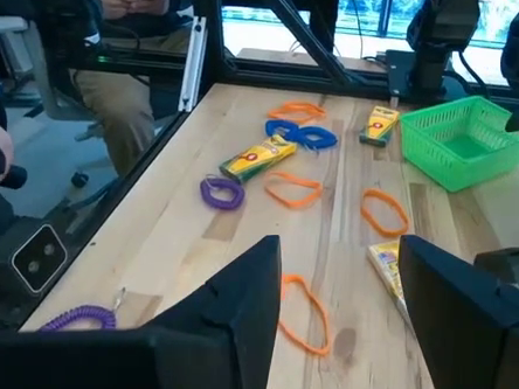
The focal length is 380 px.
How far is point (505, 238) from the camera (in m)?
0.394
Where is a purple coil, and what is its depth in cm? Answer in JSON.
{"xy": [87, 312], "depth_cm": 29.7}
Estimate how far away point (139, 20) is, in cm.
118.7
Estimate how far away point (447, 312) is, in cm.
7.6
